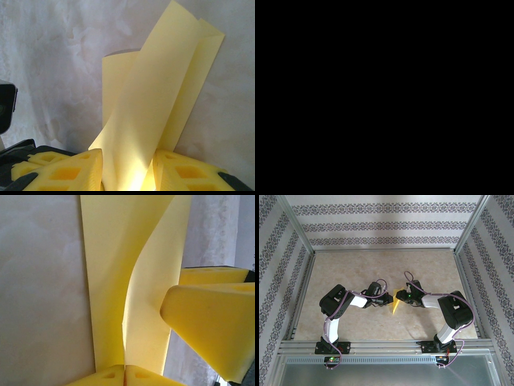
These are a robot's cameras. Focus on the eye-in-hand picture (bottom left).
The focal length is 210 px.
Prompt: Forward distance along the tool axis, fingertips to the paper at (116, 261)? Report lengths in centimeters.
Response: 2.2 cm.

